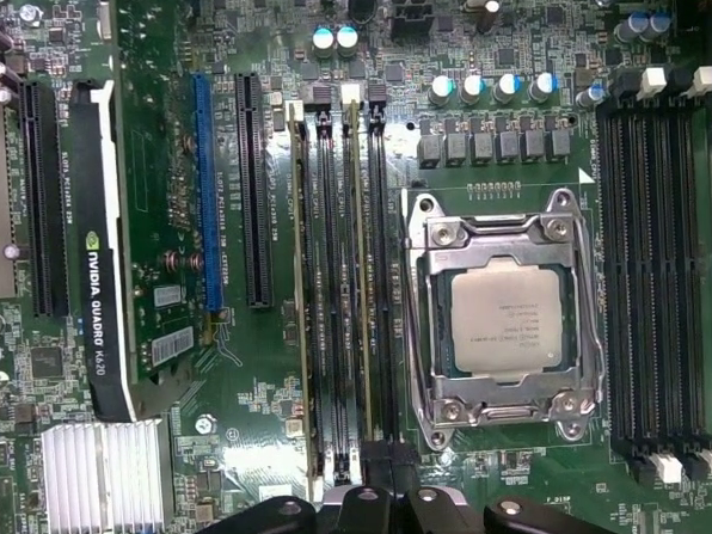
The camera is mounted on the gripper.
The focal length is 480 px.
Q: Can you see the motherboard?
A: yes
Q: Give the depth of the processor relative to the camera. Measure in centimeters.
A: 18.4 centimeters
